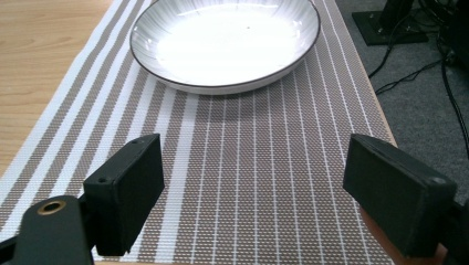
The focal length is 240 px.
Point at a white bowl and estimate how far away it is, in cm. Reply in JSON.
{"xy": [219, 46], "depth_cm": 25.3}
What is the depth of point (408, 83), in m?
1.07
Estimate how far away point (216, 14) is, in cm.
28.2
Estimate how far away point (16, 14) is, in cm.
35.1
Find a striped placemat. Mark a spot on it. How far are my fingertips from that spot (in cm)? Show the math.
Where the fingertips would meet: pixel (253, 146), depth ≈ 11.2 cm
Striped placemat: pixel (256, 207), depth ≈ 16.0 cm
Forward = object depth - fingertip depth = 16.0 - 11.2 = 4.8 cm
Right of the fingertips ≈ 0.6 cm
Down from the fingertips ≈ 4.3 cm
Straight-line distance = √(forward² + right² + down²) = √(4.8² + 0.6² + 4.3²) = 6.5 cm
